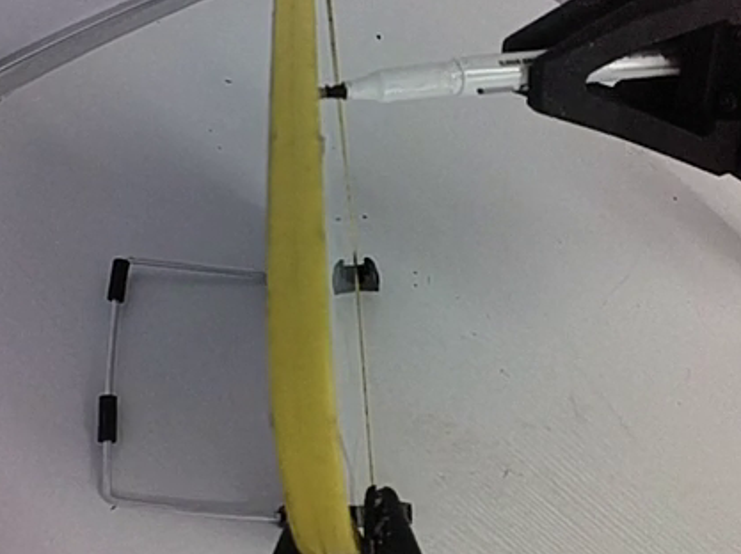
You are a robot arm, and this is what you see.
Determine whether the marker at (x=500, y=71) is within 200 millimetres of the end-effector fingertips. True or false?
True

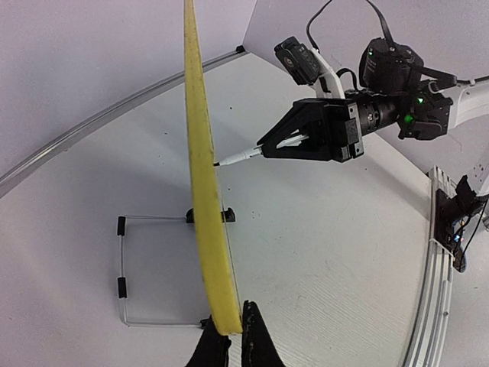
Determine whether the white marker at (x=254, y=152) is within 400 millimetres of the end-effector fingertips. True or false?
True

